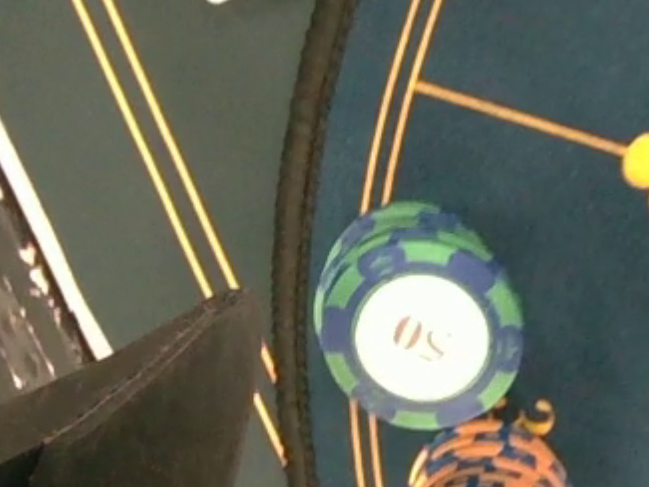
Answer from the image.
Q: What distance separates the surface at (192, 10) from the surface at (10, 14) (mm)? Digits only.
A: 46
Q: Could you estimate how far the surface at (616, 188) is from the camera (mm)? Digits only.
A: 191
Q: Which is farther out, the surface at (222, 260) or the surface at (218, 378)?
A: surface at (222, 260)
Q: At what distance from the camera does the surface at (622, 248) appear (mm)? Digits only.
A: 195
